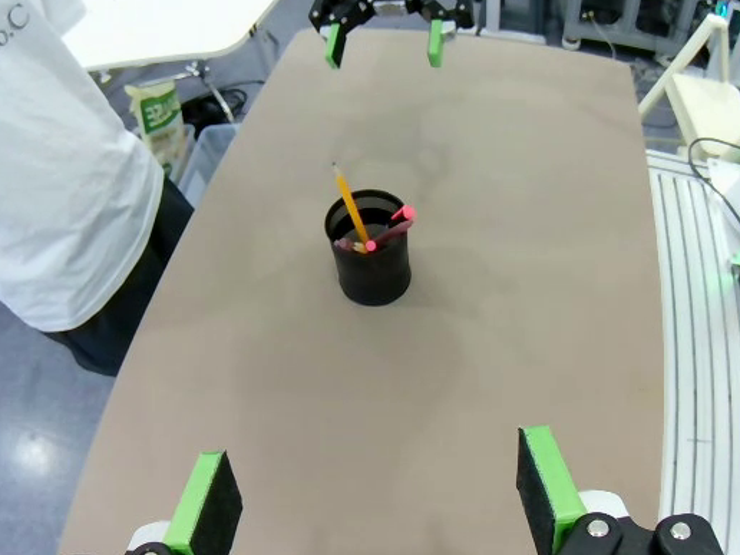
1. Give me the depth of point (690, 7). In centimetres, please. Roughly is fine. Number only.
191
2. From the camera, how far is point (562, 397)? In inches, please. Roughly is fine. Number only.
20
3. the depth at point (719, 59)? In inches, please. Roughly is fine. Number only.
41
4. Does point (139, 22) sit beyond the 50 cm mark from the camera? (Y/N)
Y
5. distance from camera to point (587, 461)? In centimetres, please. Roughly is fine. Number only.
46
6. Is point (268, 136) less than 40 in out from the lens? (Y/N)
Y
